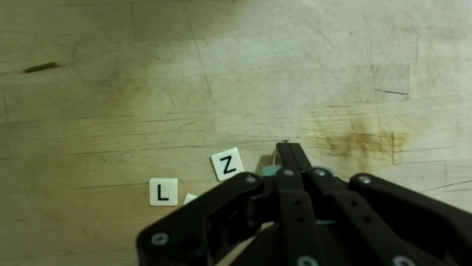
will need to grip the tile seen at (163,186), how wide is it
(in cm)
2 cm
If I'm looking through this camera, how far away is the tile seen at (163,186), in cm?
18 cm
